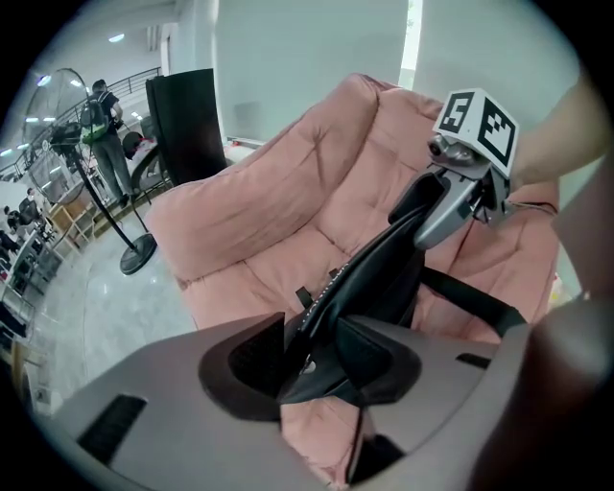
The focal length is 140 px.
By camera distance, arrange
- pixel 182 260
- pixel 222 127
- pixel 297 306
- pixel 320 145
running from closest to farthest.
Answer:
1. pixel 182 260
2. pixel 297 306
3. pixel 320 145
4. pixel 222 127

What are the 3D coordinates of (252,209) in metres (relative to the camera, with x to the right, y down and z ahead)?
(-0.110, -0.067, 0.268)

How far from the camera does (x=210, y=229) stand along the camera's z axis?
0.225m

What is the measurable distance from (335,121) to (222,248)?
415mm

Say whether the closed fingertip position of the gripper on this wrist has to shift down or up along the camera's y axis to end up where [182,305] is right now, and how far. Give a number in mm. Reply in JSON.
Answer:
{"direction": "down", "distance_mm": 79}

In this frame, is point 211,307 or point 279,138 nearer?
point 211,307

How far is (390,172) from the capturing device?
0.341 m

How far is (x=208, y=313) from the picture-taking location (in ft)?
0.733

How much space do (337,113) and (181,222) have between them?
17.54 inches

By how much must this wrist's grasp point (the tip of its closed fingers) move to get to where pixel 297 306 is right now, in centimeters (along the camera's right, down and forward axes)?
(-3.2, 8.1, 18.6)

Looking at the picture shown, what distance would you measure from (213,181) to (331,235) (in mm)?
311

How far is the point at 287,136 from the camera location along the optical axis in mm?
314

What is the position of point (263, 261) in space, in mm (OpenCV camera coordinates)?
(-101, 39, 312)

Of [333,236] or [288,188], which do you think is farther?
[333,236]

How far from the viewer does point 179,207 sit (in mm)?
193

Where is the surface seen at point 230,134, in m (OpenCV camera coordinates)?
(-0.797, -1.118, 1.163)

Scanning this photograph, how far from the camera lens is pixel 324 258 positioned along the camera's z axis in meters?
0.361

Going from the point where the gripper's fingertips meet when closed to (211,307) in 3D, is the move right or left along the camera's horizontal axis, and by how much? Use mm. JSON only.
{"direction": "left", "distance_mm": 190}

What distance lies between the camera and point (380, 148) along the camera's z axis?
0.341 meters

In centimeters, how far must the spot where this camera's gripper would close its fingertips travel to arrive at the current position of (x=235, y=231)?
21.9

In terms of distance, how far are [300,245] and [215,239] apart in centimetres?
19.5

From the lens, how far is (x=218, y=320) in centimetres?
22.1

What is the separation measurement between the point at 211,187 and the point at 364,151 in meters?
0.400

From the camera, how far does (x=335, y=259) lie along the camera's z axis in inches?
14.49

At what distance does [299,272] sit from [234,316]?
16.4 centimetres

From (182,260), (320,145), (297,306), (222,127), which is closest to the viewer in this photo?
(182,260)

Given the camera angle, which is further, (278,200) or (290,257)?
(290,257)
